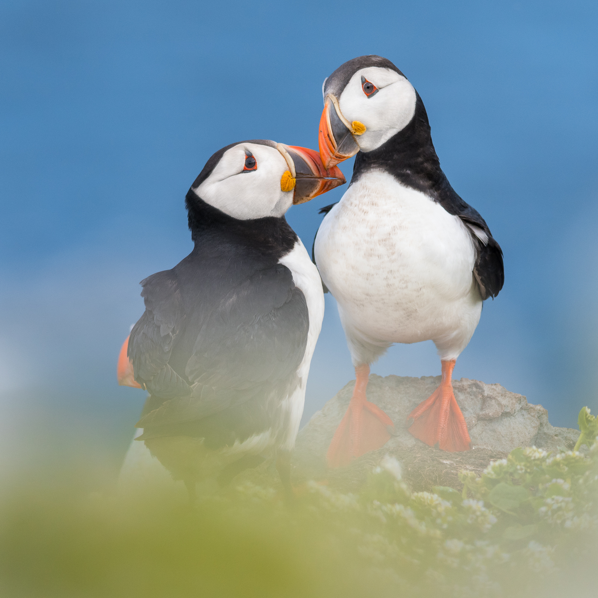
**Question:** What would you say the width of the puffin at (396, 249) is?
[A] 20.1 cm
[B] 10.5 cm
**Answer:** B

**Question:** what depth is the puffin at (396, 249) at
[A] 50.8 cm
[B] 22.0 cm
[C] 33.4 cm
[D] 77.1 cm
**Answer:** A

